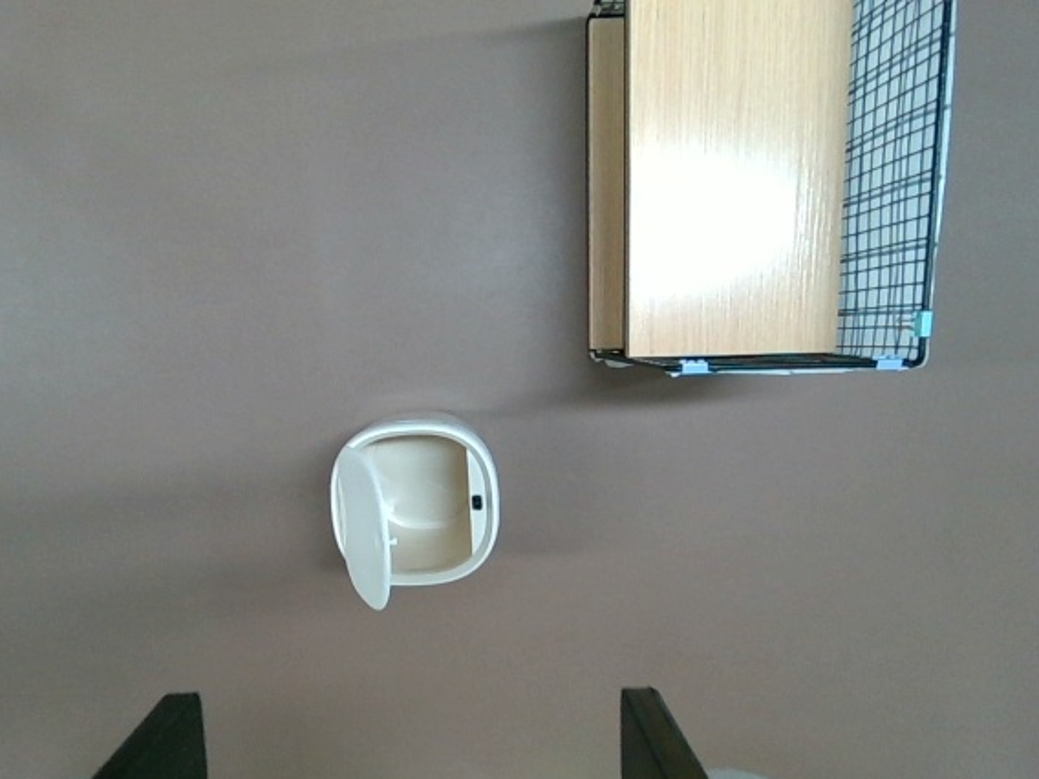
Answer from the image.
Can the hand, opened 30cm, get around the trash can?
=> yes
